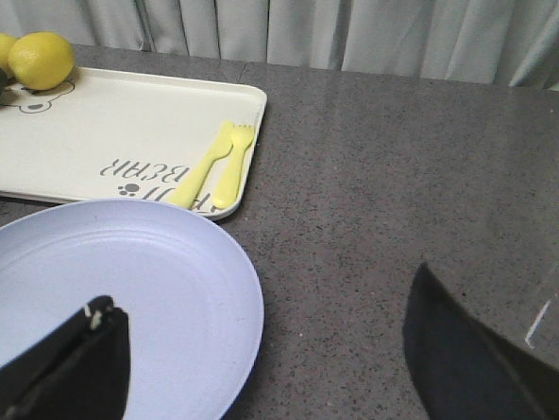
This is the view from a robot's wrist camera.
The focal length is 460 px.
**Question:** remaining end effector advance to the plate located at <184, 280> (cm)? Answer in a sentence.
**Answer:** Depth-wise, along the approach, the plate located at <184, 280> lies in front of the fingers by 21.1 centimeters.

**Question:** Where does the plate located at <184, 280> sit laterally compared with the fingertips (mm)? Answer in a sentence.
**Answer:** The lateral move that lines the hand up with the plate located at <184, 280> is 57 millimeters to the left.

